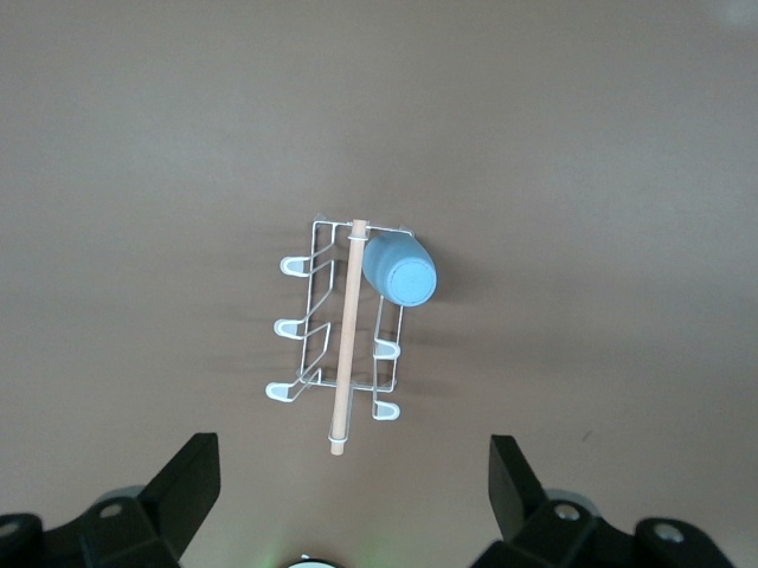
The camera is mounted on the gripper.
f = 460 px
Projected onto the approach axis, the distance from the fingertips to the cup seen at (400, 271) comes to 0.31 m.
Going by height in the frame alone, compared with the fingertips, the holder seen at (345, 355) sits higher.
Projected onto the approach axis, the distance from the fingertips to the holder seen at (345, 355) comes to 0.30 m.
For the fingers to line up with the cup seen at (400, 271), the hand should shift 0.03 m to the right.
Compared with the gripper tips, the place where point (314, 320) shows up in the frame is higher.
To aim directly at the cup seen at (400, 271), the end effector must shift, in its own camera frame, up.
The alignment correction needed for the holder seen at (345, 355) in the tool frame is 0.03 m to the left and 0.03 m down.
